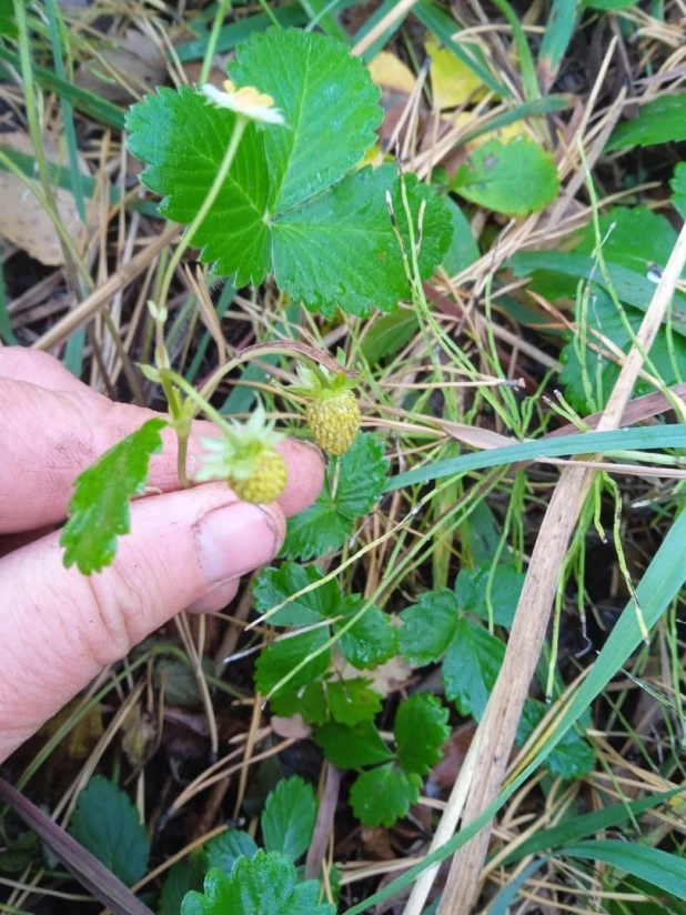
The unripe green strawberry at (334, 421) vs the yellow fallen leaf at (451, 78), which is nearer the lens?
[a] the unripe green strawberry [b] the yellow fallen leaf
a

Looking at this photo, what's the depth of the point at (602, 47)?
[a] 20.0 inches [b] 10.8 inches
b

For this image, is the point at (628, 700) less than 7 inches away from the camera?
[a] Yes [b] No
b

Give an estimate of the distance between the strawberry leaf at (293, 178) and the unripe green strawberry at (334, 421).
[a] 0.4 inches [b] 1.3 inches [c] 2.3 inches [d] 0.7 inches
c

